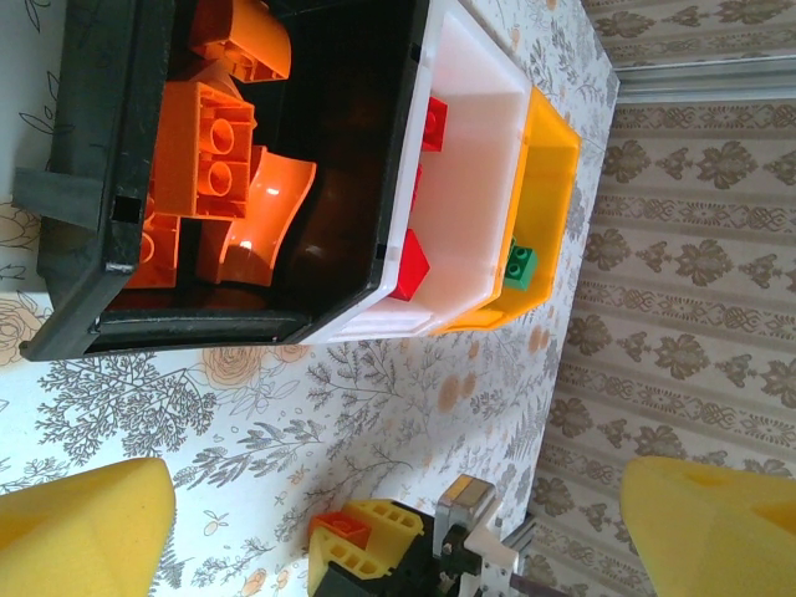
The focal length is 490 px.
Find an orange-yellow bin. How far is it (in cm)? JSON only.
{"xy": [551, 143], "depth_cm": 40.2}
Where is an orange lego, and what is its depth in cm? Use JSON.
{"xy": [239, 34], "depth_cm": 19.4}
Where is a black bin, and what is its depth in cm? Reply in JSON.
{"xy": [338, 115], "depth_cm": 24.1}
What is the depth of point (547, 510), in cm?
81.7
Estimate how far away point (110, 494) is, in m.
0.076
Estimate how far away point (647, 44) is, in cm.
65.1
